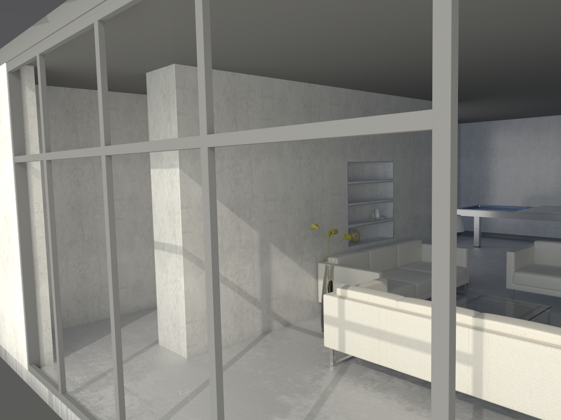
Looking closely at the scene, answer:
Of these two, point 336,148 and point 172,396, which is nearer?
point 172,396

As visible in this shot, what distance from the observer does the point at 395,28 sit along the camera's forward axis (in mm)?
3109

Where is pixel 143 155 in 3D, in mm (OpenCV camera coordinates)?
(-1577, -629, 5604)

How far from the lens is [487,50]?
12.4 ft

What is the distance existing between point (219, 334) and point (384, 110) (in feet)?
15.2

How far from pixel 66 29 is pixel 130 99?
2.63 m

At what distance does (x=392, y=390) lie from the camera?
351 cm

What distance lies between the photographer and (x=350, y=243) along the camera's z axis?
19.3 ft

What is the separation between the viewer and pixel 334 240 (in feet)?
18.0

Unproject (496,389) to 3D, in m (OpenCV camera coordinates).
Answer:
(1.32, 1.09, 2.96)

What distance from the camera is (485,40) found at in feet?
11.4

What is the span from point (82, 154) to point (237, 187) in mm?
1817

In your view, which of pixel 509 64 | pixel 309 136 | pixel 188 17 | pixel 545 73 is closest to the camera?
pixel 309 136

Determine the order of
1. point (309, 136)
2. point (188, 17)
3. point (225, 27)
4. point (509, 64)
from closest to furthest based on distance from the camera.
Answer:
point (309, 136) < point (188, 17) < point (225, 27) < point (509, 64)

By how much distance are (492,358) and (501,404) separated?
282 millimetres

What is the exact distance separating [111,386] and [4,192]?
73.9 inches

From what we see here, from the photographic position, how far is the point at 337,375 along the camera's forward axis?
378 centimetres

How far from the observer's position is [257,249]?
470 centimetres

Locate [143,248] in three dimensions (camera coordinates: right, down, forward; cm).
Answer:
(-159, 45, 566)

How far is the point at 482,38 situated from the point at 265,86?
2012mm

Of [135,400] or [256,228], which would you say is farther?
[256,228]

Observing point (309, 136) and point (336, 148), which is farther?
point (336, 148)

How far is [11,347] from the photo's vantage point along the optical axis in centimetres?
435
